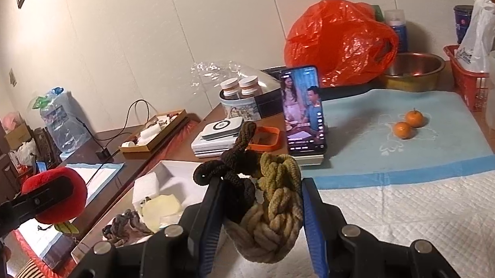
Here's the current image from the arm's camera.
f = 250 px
The length of the propped phone is about 0.167 metres.
The estimated distance from the orange plastic bag at column 340, row 41 to the red basket at column 469, row 85 is 0.323 metres.
The estimated width of the propped phone is 0.071 metres.
In this image, the depth of the apple is roughly 0.153 metres.
When the propped phone and the orange plastic bag are compared by camera distance, the farther is the orange plastic bag.
The z-distance from the camera to the red basket is 0.376 metres.
